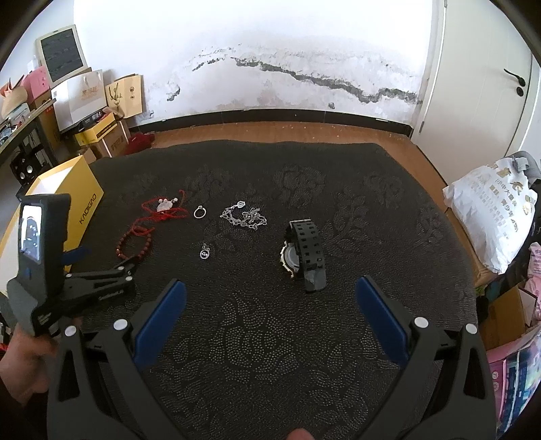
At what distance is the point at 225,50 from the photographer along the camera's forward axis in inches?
40.62

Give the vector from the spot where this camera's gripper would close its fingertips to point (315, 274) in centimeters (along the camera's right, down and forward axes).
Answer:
(4.1, 1.3, 5.9)

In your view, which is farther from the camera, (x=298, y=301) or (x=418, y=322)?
(x=298, y=301)

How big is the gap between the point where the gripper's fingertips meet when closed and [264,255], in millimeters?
130

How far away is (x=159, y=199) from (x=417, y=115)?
1.89 metres

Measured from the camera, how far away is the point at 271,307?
21.5 cm

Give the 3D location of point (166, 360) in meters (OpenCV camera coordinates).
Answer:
(-0.117, 0.153, 0.169)

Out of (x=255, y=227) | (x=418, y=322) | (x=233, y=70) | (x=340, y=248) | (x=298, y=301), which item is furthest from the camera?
(x=233, y=70)

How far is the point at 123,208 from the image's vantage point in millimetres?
315

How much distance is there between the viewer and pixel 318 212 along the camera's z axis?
11.89 inches

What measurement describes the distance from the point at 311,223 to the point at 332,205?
0.11 meters

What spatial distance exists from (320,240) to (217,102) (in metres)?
1.54

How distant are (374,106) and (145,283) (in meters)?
1.76

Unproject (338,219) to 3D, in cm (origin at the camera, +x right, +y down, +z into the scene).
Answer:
(9.8, -0.3, 29.2)

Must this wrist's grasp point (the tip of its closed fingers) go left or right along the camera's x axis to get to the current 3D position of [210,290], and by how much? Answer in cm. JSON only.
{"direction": "left", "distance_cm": 7.3}

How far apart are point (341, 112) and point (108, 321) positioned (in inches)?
67.80

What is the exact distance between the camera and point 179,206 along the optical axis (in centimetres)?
31.2

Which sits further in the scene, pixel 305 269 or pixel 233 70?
pixel 233 70

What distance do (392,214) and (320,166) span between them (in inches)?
6.22

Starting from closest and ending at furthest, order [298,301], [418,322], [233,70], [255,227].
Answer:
[418,322] < [298,301] < [255,227] < [233,70]

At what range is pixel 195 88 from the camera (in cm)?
124.0

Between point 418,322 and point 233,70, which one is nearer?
point 418,322

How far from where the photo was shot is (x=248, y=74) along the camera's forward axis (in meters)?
1.19

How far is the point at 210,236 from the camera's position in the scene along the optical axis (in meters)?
0.28

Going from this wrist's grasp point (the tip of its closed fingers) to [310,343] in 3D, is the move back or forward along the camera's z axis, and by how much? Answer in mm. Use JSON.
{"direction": "forward", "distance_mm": 59}

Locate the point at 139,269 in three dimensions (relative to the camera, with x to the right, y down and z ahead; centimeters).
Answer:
(-18.4, 6.6, 24.0)

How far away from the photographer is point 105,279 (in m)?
0.15
